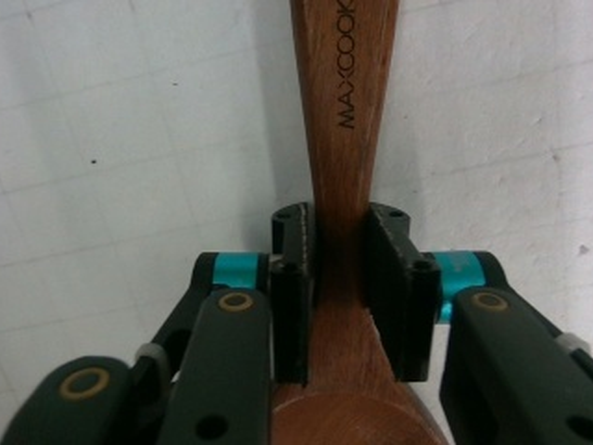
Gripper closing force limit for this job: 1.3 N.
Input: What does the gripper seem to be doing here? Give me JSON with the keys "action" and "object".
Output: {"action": "gripping", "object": "wooden spoon"}
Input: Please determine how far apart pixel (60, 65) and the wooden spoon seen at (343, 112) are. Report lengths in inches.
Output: 2.8 inches or so.
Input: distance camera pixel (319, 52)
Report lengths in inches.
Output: Estimated at 3.0 inches.
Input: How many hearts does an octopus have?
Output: Three hearts
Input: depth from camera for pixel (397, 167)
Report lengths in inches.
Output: That's 4.1 inches.
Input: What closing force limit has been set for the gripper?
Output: 1.3 N
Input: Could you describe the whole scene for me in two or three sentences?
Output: A black gripper with teal accents has its two jaws on either side of the handle of a brown wooden utensil, which widens into a rounded, hollowed end at the bottom of the view. Behind it is a whitish surface with faint grid lines and a few small dark specks.
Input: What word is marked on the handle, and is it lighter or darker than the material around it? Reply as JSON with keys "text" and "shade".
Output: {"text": "MAXCOOK", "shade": "darker"}
